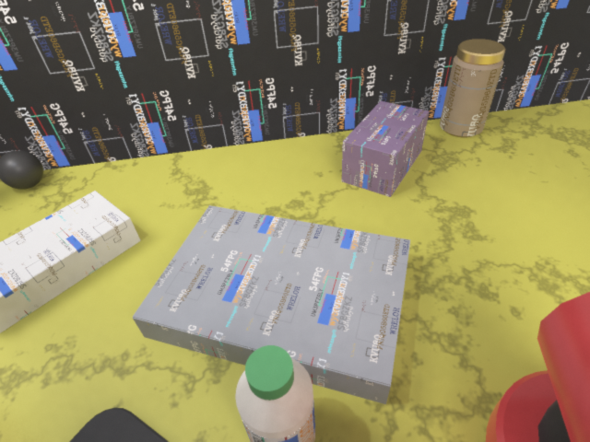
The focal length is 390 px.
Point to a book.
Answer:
(285, 296)

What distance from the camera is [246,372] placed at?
0.244 metres

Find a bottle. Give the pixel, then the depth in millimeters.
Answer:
(276,398), 243 millimeters

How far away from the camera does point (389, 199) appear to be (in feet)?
1.725

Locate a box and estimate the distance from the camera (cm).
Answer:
[383,147], 49.5 cm

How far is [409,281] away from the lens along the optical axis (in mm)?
427

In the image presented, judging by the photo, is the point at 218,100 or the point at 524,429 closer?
the point at 524,429

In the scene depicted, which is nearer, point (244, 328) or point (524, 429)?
point (524, 429)

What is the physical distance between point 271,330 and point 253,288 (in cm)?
5.1

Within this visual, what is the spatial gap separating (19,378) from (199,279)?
18.7 centimetres

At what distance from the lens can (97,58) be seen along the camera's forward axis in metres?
0.617

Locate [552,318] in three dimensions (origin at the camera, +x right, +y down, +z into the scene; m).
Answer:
(0.163, 0.061, 0.249)

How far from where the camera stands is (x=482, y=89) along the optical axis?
562 mm

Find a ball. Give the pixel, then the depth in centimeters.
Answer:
(20, 169), 55.4 centimeters

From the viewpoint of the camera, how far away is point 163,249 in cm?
48.3

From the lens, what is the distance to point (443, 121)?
0.624 meters

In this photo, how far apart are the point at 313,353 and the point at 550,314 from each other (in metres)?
0.177

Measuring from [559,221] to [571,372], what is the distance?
1.030 ft

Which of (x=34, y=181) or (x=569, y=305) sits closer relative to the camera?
(x=569, y=305)

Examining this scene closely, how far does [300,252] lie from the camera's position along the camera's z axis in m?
0.418

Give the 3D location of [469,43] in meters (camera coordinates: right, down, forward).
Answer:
(0.249, -0.253, 0.562)
